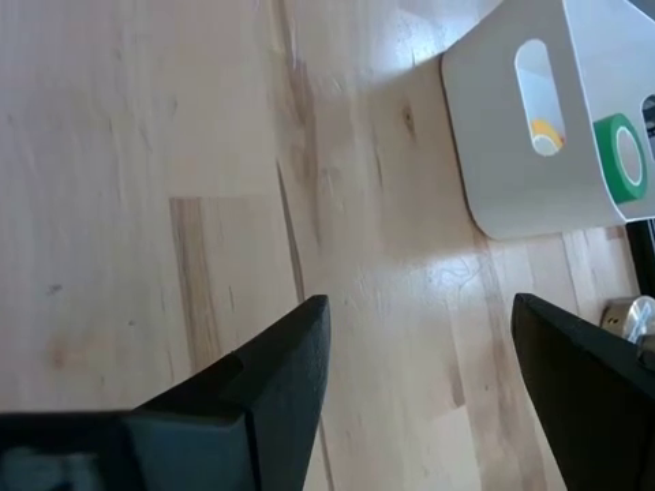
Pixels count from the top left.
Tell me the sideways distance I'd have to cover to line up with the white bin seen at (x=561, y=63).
69 mm right
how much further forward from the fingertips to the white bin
128 mm
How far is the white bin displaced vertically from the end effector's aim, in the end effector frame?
63 mm up
